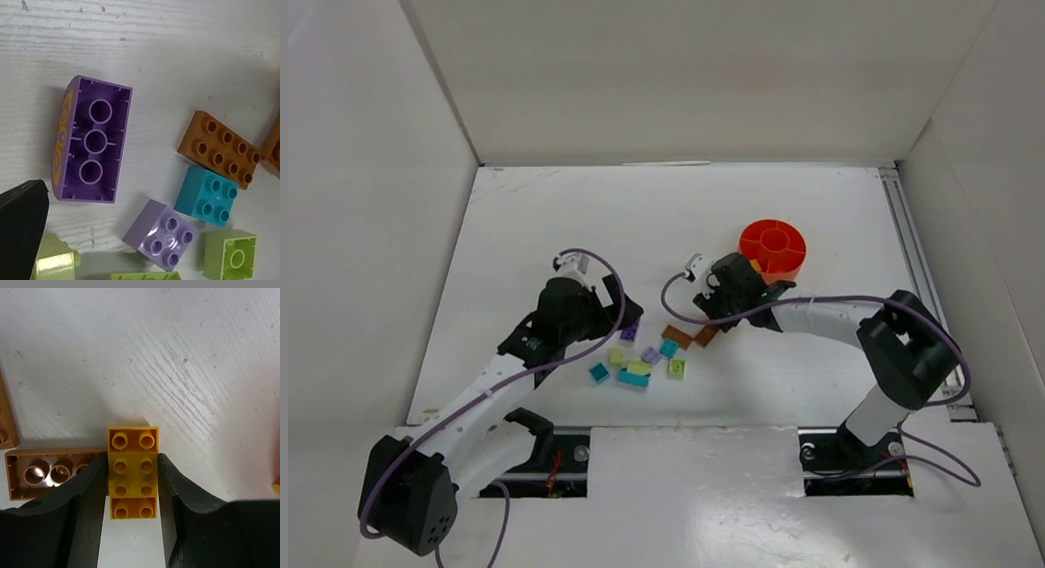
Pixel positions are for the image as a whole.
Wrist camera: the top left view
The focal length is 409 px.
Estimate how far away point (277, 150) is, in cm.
30.6
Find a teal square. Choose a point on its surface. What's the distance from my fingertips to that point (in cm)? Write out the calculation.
Where the fingertips would meet: at (165, 188), depth ~ 14.9 cm
Teal square: at (207, 194), depth ~ 26.4 cm
Ahead = object depth - fingertip depth = 26.4 - 14.9 = 11.5 cm
Right of the fingertips ~ 2.3 cm
Down from the fingertips ~ 1.7 cm
Distance = sqrt(ahead**2 + right**2 + down**2) = sqrt(11.5**2 + 2.3**2 + 1.7**2) = 11.9 cm
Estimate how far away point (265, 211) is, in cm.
32.3
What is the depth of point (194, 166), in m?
0.277
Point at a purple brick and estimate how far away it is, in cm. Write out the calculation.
Pixel: (93, 138)
Edge pixels: (79, 201), (99, 80)
Span in pixels = sqrt((99 - 79)**2 + (201 - 80)**2) = 123 px
Real span ~ 6.4 cm
Distance = focal length * real span / span in pixels = 409 * 6.4 / 123 = 21.3 cm
